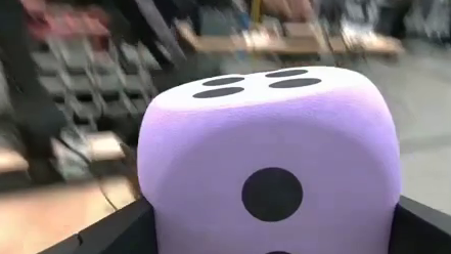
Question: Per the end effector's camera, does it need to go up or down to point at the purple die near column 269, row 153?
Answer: Up.

